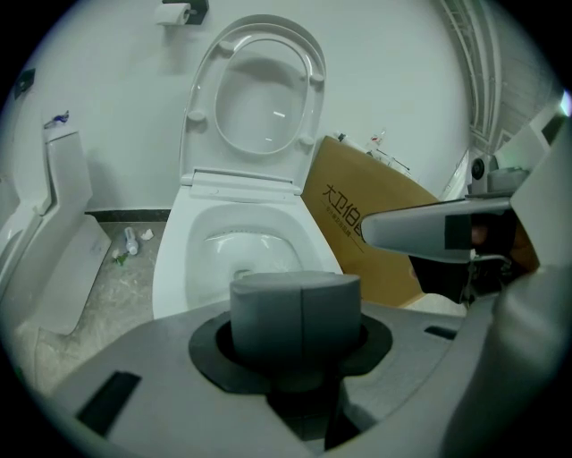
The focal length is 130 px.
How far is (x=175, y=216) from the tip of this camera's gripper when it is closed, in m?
0.29

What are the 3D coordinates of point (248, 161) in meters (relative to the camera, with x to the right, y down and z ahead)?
(-0.108, -0.188, 0.351)

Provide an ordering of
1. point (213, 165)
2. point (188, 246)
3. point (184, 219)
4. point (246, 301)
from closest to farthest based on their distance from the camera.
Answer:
point (246, 301) < point (188, 246) < point (184, 219) < point (213, 165)

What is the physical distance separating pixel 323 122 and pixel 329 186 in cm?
35.6

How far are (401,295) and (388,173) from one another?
411mm

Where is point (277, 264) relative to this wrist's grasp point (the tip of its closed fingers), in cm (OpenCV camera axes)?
(-3.9, 6.6, 32.3)

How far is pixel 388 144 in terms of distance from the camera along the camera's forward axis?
74.9 cm

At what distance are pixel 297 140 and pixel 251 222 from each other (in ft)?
0.92

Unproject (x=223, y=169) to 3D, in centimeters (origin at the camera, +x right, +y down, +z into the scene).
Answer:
(-17.7, -16.4, 34.1)

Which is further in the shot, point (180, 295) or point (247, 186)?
point (247, 186)

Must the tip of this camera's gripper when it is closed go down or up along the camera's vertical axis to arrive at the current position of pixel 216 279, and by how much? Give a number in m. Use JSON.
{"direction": "down", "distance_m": 0.098}

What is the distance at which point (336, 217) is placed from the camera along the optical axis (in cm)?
59.5

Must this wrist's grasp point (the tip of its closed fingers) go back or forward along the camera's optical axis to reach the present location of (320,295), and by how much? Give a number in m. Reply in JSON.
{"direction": "back", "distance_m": 0.056}

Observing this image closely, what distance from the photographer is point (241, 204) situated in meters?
0.35

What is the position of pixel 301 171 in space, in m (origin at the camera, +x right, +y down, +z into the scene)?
(0.048, -0.188, 0.427)

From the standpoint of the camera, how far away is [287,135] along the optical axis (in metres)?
0.36

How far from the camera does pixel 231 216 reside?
1.180 ft

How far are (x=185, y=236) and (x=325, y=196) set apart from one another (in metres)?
0.61

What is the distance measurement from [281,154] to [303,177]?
11.0cm

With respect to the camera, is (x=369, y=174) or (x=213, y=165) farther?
(x=369, y=174)

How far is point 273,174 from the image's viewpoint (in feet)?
1.34

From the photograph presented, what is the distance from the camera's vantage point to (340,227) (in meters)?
0.57

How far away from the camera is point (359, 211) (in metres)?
0.49

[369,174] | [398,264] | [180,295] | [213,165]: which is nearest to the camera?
[180,295]

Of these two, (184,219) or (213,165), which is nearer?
(184,219)

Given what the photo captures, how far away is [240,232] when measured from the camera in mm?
420

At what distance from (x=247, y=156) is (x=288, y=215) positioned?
0.20m
